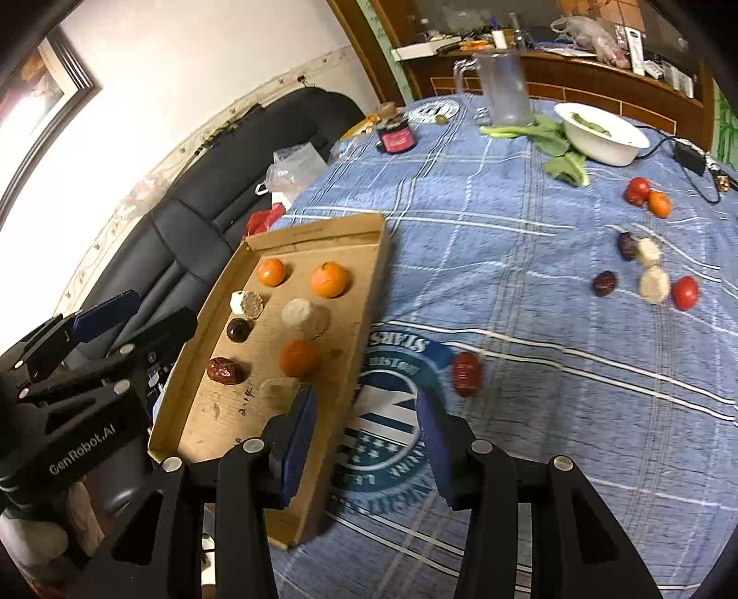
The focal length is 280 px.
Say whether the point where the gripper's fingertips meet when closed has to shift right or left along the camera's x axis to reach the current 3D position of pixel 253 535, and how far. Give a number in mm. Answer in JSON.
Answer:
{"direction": "left", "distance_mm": 25}

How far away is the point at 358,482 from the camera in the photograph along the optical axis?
18.2cm

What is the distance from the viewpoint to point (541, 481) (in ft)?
0.197

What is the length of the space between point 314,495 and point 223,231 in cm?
106.9

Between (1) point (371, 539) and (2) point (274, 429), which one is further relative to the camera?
(1) point (371, 539)

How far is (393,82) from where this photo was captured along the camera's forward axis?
110.9 centimetres

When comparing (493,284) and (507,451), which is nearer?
(507,451)

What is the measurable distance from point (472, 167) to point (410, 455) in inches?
14.07

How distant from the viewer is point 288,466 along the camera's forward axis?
71 mm

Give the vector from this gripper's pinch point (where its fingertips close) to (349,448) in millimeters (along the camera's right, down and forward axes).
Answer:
(-12, 62, 70)

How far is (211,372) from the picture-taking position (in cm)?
25.4

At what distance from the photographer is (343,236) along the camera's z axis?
0.315 m

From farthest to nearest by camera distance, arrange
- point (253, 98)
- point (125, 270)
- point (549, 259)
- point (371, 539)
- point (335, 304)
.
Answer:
point (253, 98)
point (125, 270)
point (335, 304)
point (549, 259)
point (371, 539)

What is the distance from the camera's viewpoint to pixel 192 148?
36.57 inches

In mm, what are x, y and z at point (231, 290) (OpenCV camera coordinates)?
(-173, -37, 339)

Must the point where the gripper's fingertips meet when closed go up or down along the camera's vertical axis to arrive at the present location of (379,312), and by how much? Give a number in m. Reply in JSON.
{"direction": "up", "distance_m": 0.042}

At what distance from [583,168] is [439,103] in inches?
15.63

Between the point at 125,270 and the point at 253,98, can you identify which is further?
the point at 253,98

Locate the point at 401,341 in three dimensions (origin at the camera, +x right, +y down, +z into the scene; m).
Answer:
(0.031, 0.019, 0.234)

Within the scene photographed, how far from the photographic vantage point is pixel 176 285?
0.937 metres

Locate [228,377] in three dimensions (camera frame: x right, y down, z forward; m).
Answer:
(-0.134, 0.058, 0.252)

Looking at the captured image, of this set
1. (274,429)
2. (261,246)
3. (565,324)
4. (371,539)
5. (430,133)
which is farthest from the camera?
(430,133)

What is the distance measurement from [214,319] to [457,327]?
10.87 inches

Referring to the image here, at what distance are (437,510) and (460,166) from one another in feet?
1.308

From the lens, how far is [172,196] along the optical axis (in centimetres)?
86.6

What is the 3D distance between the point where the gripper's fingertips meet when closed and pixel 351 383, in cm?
7.8

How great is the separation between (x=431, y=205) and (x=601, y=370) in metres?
0.255
